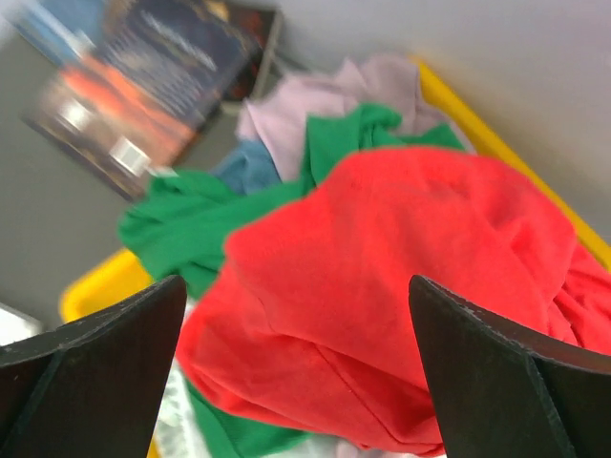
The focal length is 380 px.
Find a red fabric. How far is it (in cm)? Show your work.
Position in the image: (300, 339)
Edge pixels: (220, 407), (555, 209)
Span in the image = √((555 - 220)² + (407 - 209)²) = 389 px
Real span ≈ 21.5 cm
Distance = focal length · real span / span in the image = 380 · 21.5 / 389 = 21.0 cm
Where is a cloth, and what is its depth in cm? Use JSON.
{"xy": [387, 80], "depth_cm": 31.4}
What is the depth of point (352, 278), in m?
0.188
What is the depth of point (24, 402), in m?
0.063
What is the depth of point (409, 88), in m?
0.321
